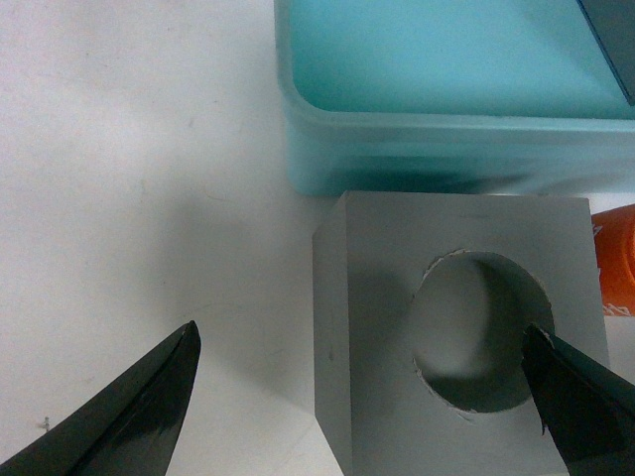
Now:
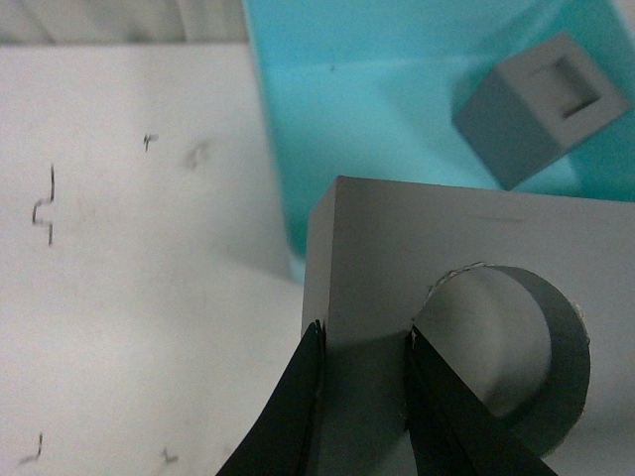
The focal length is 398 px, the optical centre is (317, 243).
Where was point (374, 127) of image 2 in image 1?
out of view
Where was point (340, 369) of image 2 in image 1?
moved
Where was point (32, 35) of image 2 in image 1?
out of view
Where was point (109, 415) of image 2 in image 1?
out of view
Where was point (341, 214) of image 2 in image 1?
moved
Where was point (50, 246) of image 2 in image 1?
out of view
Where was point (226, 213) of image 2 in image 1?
[201, 61]
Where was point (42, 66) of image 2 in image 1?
out of view
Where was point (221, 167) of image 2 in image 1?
out of view
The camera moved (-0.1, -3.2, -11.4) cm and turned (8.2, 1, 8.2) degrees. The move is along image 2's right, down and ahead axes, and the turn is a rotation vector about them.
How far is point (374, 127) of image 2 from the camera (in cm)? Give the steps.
In image 1: out of view, so can't triangulate
Estimated depth ≈ 37.7 cm
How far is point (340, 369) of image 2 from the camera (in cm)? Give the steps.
In image 1: it moved, so can't triangulate
Estimated depth ≈ 9.0 cm
